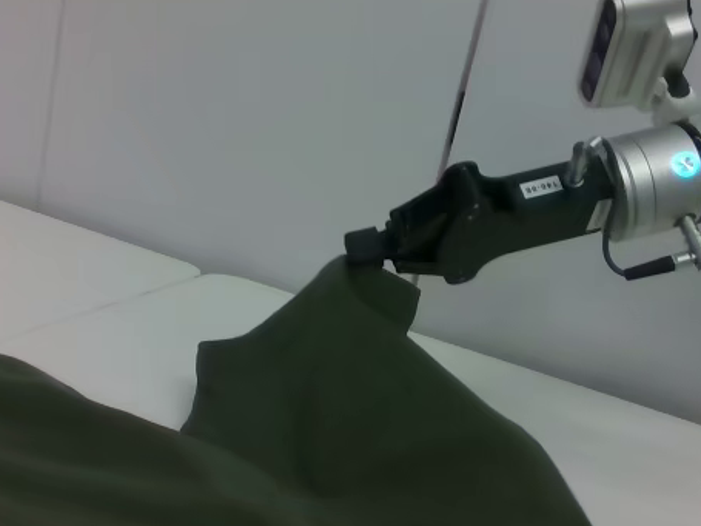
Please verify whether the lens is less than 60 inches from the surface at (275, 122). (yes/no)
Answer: yes
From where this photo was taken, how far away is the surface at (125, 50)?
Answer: Estimated at 34.2 inches.
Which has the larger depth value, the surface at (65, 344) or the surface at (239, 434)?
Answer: The surface at (65, 344) is further.
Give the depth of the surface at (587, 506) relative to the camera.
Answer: Roughly 21.5 inches.
